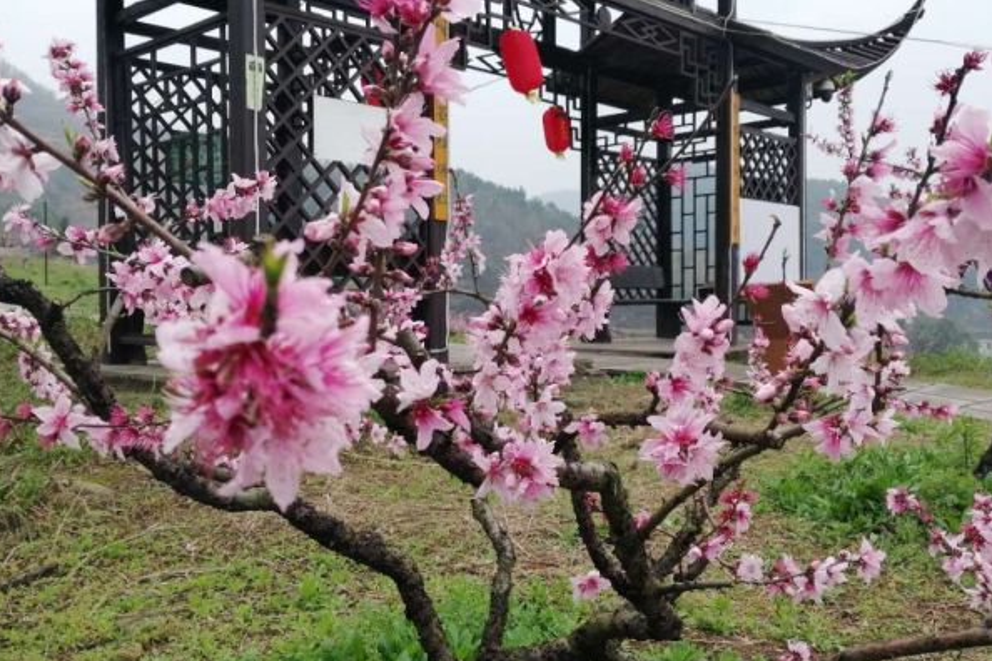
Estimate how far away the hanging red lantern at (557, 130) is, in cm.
276.4
